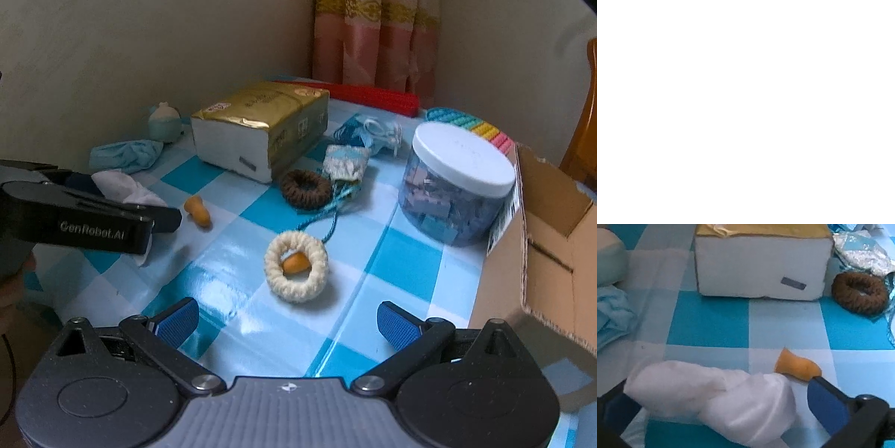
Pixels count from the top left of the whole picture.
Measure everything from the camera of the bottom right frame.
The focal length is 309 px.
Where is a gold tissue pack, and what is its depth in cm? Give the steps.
Position in the image: (759, 236)
Endpoints: (694, 232), (832, 238)
Apparent size = sqrt((832 - 694)^2 + (238 - 232)^2) = 138 px
True size ≈ 9.2 cm
Depth = focal length * true size / apparent size = 309 * 9.2 / 138 = 20.6 cm
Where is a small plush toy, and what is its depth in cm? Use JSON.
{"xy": [599, 257], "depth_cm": 22.0}
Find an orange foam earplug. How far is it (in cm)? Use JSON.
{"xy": [796, 367], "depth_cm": 17.8}
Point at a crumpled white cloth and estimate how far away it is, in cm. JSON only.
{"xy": [722, 401], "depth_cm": 13.1}
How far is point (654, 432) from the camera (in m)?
0.157
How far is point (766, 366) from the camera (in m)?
0.192
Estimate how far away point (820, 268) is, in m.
0.213
